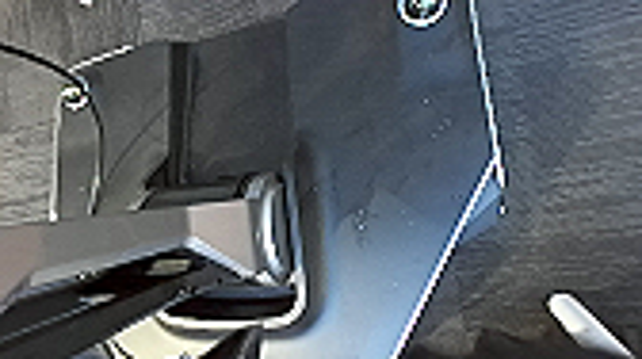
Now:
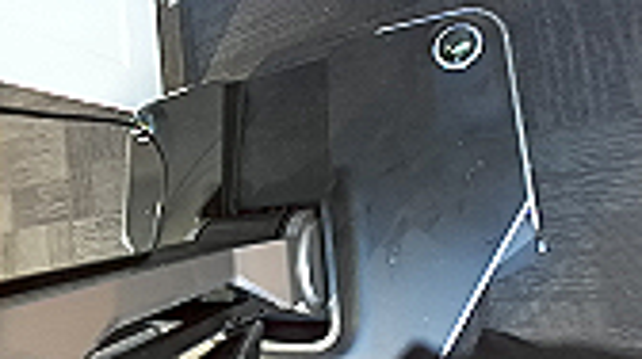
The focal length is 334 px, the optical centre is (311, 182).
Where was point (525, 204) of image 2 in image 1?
[491, 162]
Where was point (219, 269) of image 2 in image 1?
[170, 227]
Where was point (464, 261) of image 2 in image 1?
[432, 222]
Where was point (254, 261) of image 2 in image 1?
[211, 221]
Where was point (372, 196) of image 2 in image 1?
[337, 160]
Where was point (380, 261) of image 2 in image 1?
[348, 227]
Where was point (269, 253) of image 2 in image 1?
[228, 213]
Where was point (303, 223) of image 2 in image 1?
[265, 185]
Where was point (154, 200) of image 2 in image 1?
[89, 177]
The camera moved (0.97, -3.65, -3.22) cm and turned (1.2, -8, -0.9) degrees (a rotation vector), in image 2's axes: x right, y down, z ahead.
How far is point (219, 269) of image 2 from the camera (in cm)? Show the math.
In image 1: (170, 227)
Lens distortion: small
Without the rotation = (170, 227) rotated by (-1.2, 8, 0.9) degrees = (221, 230)
Shift in y = 230 - 269 = -39 px
Pixels from centre = 230 - 182 = 48 px
Depth = (focal length * move down - pixels from centre * move ahead) / shift = (334 * (-3.65) - 48 * (-3.22)) / (-39) = (-1219.1 - (-154.56)) / (-39) = -1064.54 / (-39) = 27.3 cm
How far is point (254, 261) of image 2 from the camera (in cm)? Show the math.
In image 1: (211, 221)
Lens distortion: small
Without the rotation = (211, 221) rotated by (-1.2, 8, 0.9) degrees = (259, 226)
Shift in y = 226 - 261 = -35 px
Pixels from centre = 226 - 182 = 44 px
Depth = (focal length * move down - pixels from centre * move ahead) / shift = (334 * (-3.65) - 44 * (-3.22)) / (-35) = (-1219.1 - (-141.68)) / (-35) = -1077.42 / (-35) = 30.8 cm
